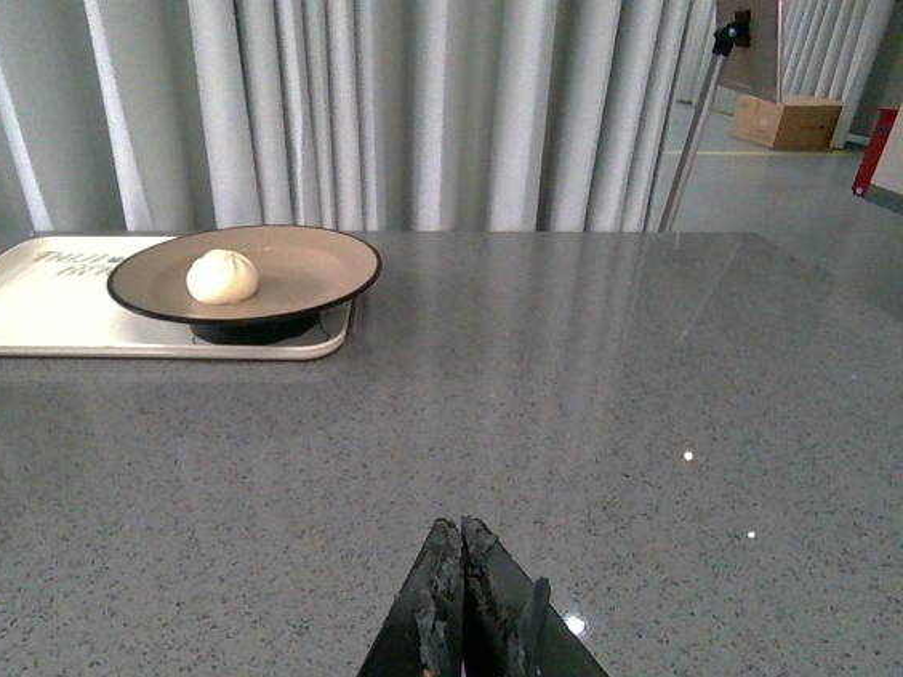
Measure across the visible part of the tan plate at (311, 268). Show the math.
Physical size ≈ 22.0 cm
Edge pixels: (110, 292), (378, 259)
Size in the image = √((378 - 110)² + (292 - 259)²) = 270 px
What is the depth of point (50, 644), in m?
0.272
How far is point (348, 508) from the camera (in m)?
0.350
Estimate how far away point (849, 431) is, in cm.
41.6
